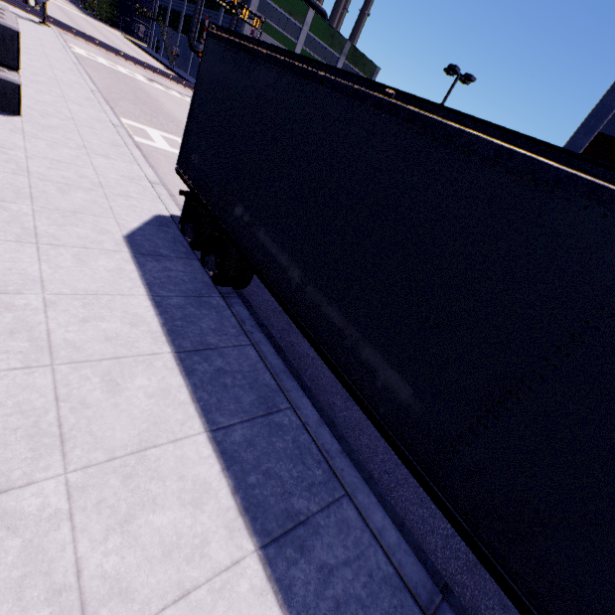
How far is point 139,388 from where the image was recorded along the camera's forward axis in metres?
3.62

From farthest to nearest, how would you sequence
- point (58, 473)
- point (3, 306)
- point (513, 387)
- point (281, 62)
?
point (281, 62) → point (3, 306) → point (58, 473) → point (513, 387)

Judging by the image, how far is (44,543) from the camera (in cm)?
231

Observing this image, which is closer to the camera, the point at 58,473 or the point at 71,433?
the point at 58,473

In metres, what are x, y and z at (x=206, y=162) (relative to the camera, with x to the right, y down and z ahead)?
(-1.97, -2.82, 6.19)

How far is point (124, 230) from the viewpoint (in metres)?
6.17

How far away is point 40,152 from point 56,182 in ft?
5.09

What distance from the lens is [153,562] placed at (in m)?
2.48

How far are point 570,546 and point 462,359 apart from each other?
143 cm

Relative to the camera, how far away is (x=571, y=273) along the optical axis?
2.20 metres

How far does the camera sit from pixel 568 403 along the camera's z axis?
87.3 inches

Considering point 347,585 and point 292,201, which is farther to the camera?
point 292,201

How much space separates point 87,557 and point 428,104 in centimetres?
468

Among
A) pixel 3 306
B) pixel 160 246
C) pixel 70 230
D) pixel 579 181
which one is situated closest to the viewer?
pixel 579 181

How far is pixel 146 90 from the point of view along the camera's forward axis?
22.6 meters

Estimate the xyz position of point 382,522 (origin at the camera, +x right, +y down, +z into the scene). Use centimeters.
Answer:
(84, 242, 357)

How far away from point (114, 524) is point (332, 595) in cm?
197

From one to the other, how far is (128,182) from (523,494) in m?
9.51

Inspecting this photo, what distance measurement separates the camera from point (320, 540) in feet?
10.3

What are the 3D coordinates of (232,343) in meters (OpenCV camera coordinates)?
(-1.15, 0.55, 4.92)

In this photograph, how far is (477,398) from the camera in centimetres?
265

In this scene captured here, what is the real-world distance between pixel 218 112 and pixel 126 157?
5222 millimetres

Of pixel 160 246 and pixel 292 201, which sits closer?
pixel 292 201
